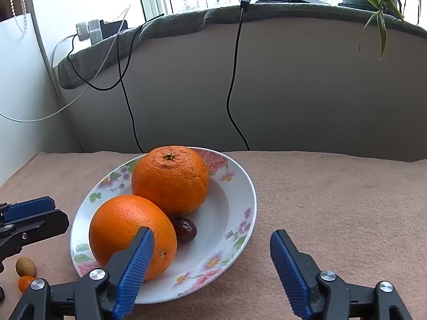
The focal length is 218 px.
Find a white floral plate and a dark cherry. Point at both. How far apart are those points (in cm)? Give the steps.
White floral plate: at (237, 200), depth ~ 18.8 cm
Dark cherry: at (186, 229), depth ~ 18.0 cm
Gap across the image ~ 5.0 cm
Depth gap = 18.8 - 18.0 = 0.8 cm
Distance = sqrt(gap across the image**2 + depth gap**2) = sqrt(5.0**2 + 0.8**2) = 5.1 cm
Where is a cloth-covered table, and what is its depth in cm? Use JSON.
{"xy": [349, 219], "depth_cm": 17.3}
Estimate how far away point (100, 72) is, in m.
0.400
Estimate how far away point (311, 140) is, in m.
0.383
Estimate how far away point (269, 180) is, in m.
0.232
